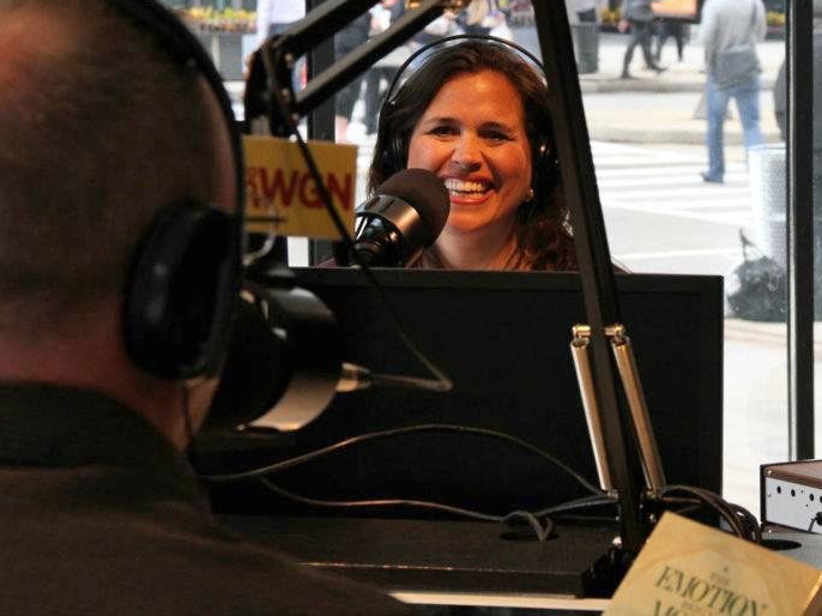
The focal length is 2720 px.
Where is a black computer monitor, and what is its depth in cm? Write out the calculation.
Pixel: (490, 391)
Edges: (199, 452), (720, 348)
Size in the image = √((720 − 199)² + (452 − 348)²) = 531 px
Physical size ≈ 42.7 cm
Distance = focal length × physical size ÷ size in the image = 2720 × 42.7 ÷ 531 = 218.7 cm
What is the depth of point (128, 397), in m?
1.399
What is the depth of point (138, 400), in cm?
140.5
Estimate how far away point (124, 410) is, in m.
1.384
